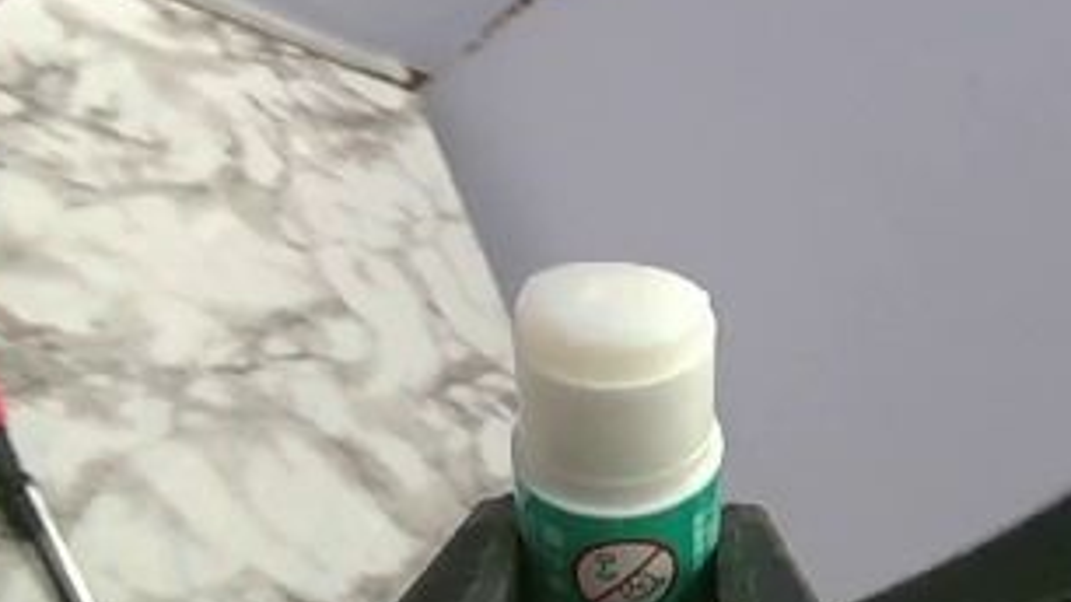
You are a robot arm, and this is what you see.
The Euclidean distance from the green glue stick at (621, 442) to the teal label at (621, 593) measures 0.7 inches.
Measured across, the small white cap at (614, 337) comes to 0.7 inches.
